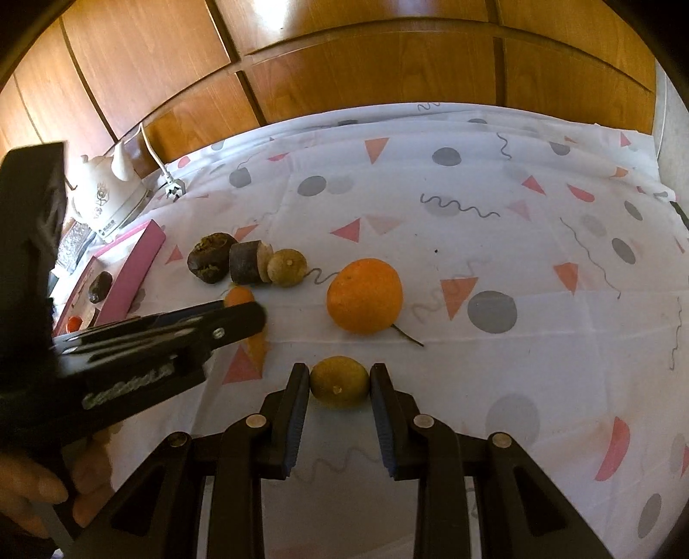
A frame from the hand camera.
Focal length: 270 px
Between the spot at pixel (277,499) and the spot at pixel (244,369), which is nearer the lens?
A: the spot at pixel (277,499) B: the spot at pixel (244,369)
A
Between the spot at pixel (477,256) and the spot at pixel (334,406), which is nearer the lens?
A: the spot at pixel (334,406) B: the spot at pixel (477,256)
A
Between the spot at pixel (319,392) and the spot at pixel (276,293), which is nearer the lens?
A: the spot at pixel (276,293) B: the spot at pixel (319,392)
B
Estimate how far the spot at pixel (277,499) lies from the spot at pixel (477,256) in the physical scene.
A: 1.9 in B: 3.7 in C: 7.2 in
C
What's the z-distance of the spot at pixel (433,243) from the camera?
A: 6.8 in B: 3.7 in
A
